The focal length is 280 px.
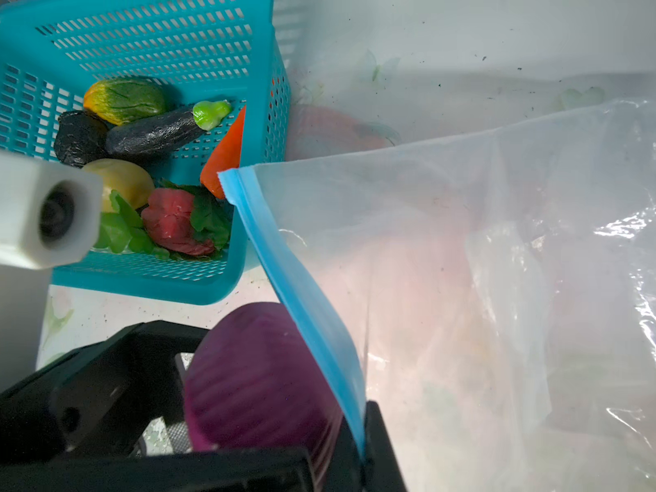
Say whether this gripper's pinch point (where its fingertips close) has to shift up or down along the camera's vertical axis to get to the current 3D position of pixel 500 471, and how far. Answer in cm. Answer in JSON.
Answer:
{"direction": "down", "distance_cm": 12.9}

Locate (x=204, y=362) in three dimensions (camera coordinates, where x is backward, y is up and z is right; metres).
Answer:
(-0.094, -0.036, -0.040)

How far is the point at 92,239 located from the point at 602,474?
0.35 m

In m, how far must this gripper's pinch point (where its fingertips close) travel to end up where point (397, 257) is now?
0.20

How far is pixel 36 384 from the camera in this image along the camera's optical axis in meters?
0.10

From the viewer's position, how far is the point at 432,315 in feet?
0.83

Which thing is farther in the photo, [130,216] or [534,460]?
[130,216]

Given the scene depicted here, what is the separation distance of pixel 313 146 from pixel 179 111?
0.495 feet

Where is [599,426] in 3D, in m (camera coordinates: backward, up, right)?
(-0.197, -0.138, 0.222)

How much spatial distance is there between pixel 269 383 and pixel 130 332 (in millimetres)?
76

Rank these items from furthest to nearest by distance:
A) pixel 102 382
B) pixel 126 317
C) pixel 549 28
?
pixel 126 317 > pixel 549 28 > pixel 102 382

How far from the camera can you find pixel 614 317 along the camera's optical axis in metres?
0.20

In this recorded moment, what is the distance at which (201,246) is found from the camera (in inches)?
11.54

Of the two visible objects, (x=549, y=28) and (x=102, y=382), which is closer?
(x=102, y=382)

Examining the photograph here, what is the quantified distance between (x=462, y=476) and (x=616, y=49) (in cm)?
38.2

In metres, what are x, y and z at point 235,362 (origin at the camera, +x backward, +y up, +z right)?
(-0.092, -0.035, -0.029)

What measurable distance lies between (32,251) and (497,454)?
0.31 m

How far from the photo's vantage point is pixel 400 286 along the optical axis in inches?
10.51

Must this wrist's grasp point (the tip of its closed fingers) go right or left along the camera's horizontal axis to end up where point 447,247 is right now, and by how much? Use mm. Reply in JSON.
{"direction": "right", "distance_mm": 106}

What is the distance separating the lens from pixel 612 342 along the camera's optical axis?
200 millimetres

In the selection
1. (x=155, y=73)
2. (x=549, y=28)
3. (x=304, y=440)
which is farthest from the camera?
(x=155, y=73)

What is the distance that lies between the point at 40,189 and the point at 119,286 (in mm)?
181

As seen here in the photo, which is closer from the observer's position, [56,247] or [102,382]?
[56,247]

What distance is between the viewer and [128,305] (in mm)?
383

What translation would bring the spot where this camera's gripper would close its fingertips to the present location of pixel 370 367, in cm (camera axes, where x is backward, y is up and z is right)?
(-17.5, -5.9, 3.3)

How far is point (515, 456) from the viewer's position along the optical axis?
216mm

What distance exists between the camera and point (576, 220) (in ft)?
0.72
